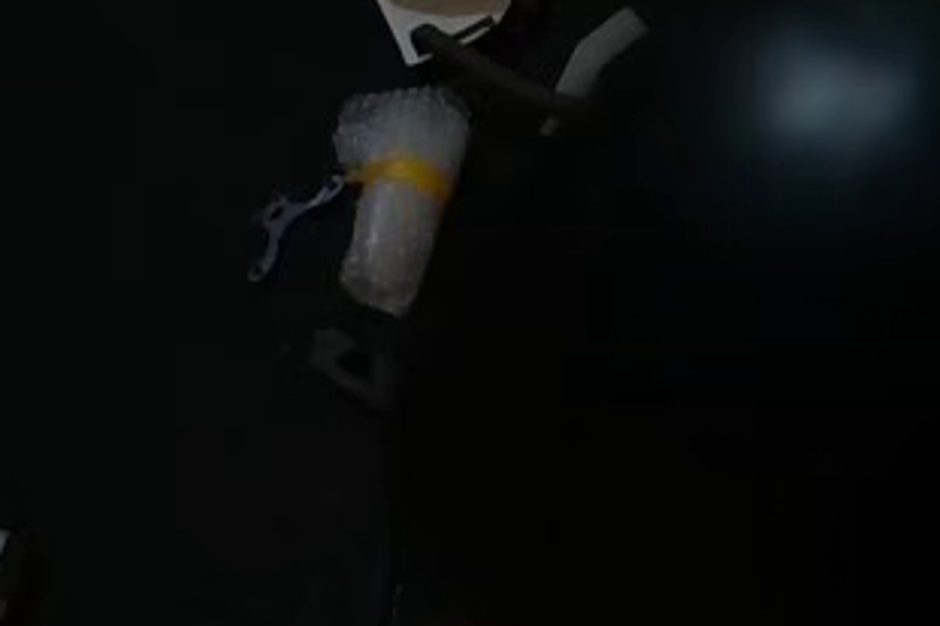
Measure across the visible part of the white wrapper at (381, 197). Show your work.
Real size ≈ 14.5 cm
Opposite edges: (350, 290), (417, 90)
Apparent size = √((417 − 350)² + (290 − 90)²) = 211 px
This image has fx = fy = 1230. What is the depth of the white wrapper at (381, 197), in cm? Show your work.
Distance from the camera = focal length × real size / apparent size = 1230 × 14.5 / 211 = 84.5 cm
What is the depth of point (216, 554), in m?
0.78
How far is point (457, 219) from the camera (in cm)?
83.2
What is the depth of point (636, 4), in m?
0.88
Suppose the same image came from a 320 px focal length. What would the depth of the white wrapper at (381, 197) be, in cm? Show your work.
Distance from the camera = focal length × real size / apparent size = 320 × 14.5 / 211 = 22.0 cm
